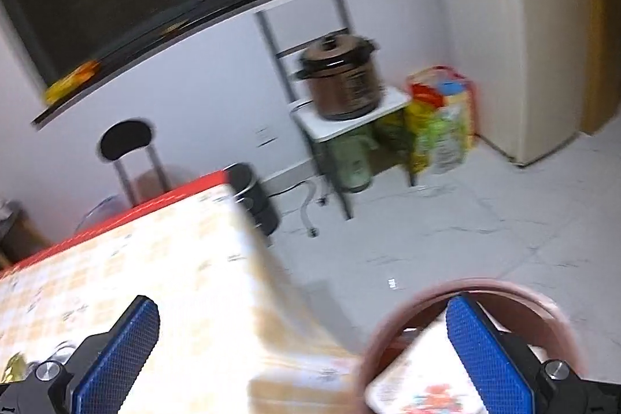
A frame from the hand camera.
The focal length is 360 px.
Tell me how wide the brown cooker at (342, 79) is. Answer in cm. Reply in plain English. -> Maybe 25.4 cm.
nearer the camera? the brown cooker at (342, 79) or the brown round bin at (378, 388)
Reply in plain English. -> Pretty sure it's the brown round bin.
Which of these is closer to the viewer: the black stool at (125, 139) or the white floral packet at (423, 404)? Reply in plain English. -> the white floral packet
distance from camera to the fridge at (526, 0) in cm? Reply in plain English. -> Close to 87.8 cm.
